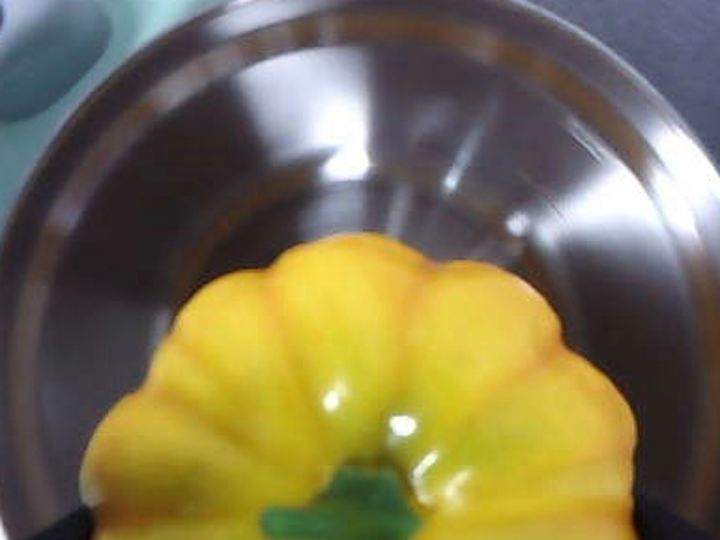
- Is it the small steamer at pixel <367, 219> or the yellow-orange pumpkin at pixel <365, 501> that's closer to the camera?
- the yellow-orange pumpkin
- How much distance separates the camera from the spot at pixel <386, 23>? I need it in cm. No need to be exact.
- 17 cm
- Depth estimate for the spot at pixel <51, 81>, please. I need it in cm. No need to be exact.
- 20 cm
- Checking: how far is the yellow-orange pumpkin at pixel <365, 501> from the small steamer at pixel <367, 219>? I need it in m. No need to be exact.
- 0.11 m
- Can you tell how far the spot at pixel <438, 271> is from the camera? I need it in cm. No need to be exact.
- 11 cm
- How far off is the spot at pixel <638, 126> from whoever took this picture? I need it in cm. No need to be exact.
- 16 cm
